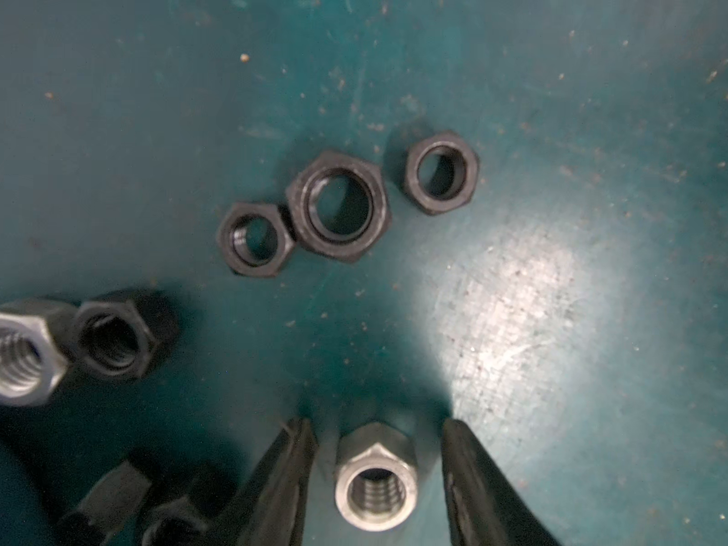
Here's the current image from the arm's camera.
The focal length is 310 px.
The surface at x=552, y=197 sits 8.0 centimeters from the camera.
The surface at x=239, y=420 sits 9.4 centimeters from the camera.
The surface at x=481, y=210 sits 8.1 centimeters from the camera.
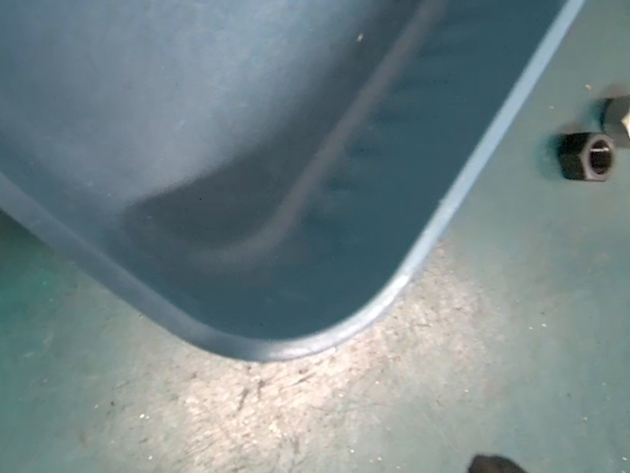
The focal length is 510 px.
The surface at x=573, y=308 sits 27.0 centimeters from the camera.
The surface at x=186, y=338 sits 11.8 centimeters from the camera.
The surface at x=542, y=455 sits 27.0 centimeters from the camera.
